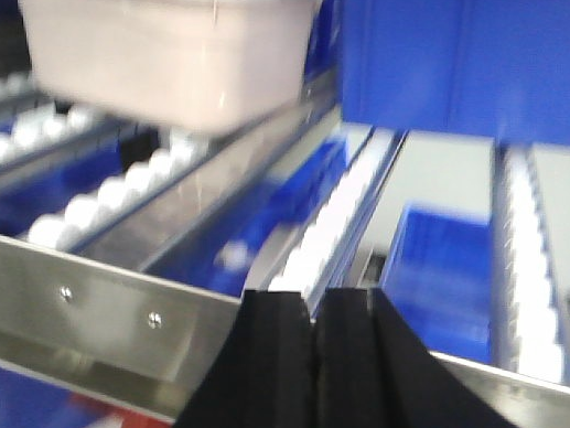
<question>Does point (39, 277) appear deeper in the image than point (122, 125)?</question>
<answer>no</answer>
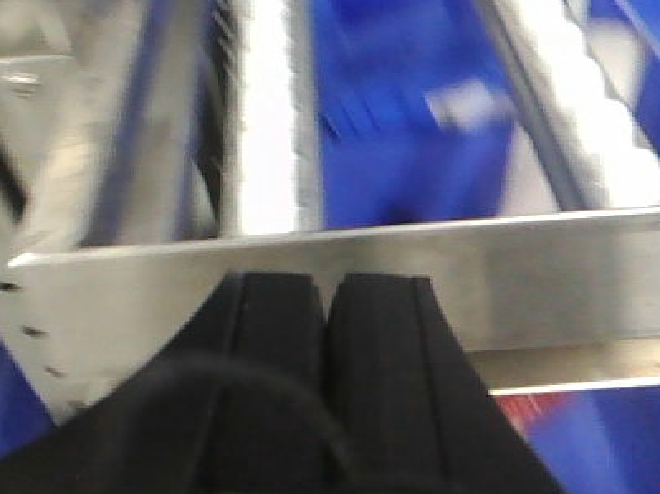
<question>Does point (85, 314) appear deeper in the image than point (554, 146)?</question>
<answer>no</answer>
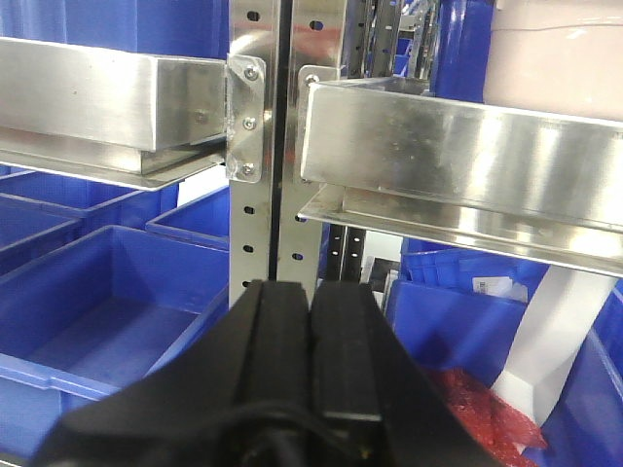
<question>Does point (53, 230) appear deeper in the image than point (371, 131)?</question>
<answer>yes</answer>
